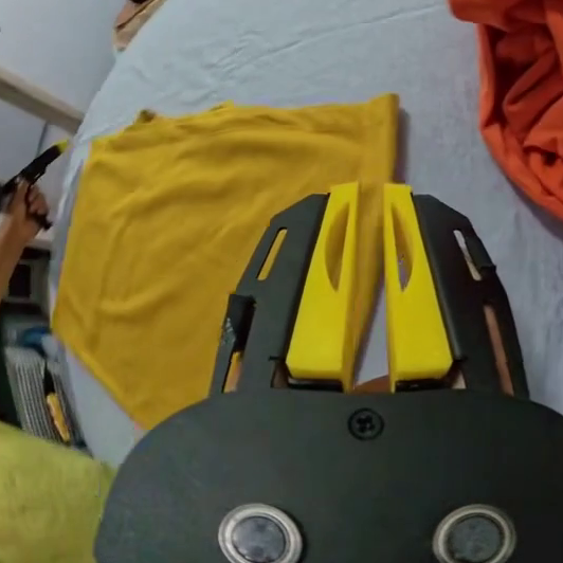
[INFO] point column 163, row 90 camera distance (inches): 19.7
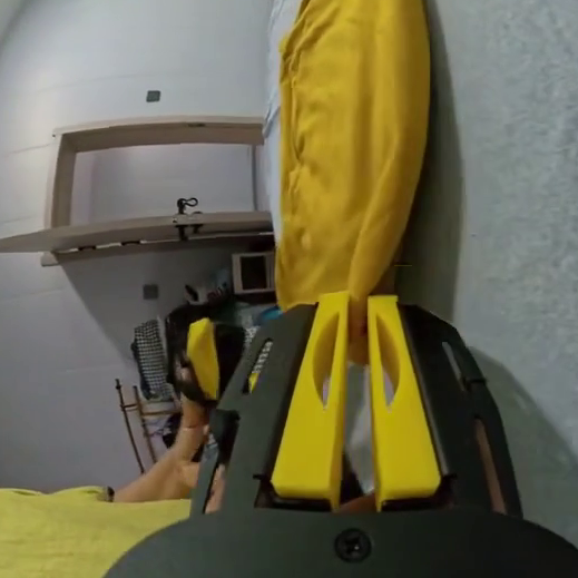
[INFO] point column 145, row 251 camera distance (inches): 111.6
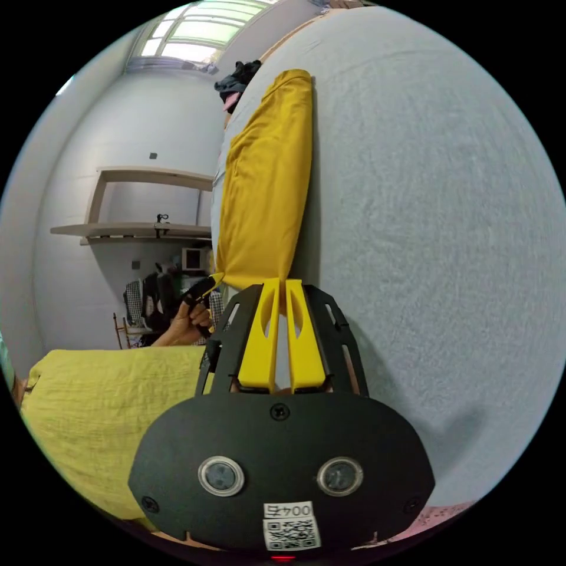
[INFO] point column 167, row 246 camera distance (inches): 89.1
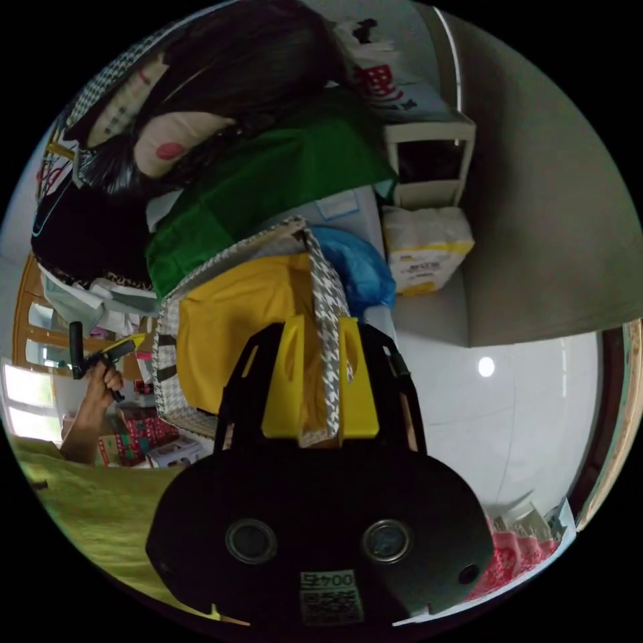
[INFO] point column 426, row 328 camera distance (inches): 41.2
